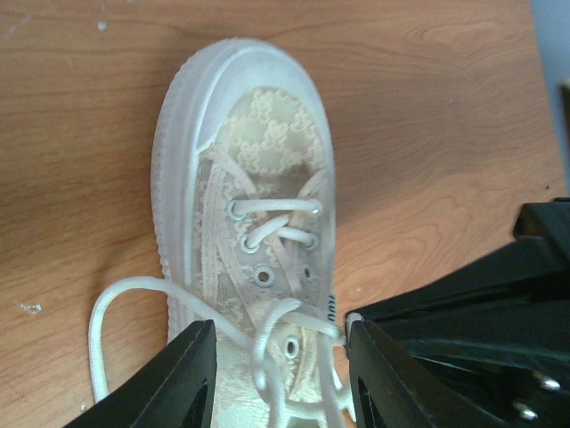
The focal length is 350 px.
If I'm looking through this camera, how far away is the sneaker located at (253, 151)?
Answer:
17.5 cm
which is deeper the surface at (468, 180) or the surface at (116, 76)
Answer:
the surface at (468, 180)
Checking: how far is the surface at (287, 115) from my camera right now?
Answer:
17.4 cm
